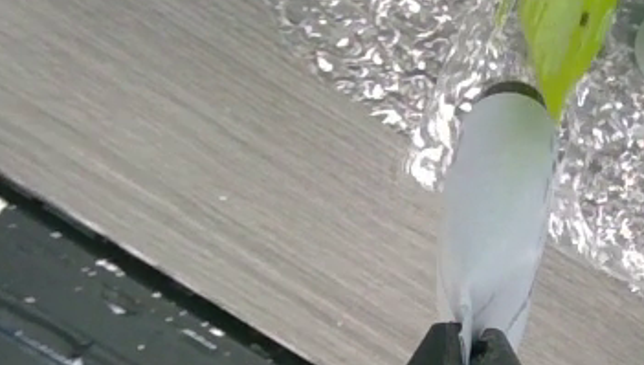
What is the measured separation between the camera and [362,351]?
0.367 metres

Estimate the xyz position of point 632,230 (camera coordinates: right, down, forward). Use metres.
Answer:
(0.131, 0.020, 0.320)

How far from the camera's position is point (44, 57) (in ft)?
1.214

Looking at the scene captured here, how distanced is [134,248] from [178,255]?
0.021m

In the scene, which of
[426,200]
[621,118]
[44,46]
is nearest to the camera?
[621,118]

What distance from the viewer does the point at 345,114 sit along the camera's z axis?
1.122 ft

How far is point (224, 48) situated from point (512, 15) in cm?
12.0

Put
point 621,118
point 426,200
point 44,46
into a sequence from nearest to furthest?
point 621,118, point 426,200, point 44,46

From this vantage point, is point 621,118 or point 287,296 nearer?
point 621,118

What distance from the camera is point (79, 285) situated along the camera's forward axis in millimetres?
394

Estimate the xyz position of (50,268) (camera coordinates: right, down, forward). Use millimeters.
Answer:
(-122, 41, 395)

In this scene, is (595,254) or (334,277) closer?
(595,254)

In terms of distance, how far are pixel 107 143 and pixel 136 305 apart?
76 mm

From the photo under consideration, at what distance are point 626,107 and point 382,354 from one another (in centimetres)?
15.6

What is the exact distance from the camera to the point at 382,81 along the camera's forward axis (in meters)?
0.333

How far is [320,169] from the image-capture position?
35.1 centimetres

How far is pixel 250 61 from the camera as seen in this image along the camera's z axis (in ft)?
1.139

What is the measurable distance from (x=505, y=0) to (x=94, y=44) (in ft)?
0.569

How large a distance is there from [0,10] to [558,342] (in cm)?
27.8

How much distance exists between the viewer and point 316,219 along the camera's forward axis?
0.357 metres

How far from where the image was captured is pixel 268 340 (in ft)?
1.249

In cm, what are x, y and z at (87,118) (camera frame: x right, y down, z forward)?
(-9.9, -2.7, 37.2)

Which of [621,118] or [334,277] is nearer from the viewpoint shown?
[621,118]
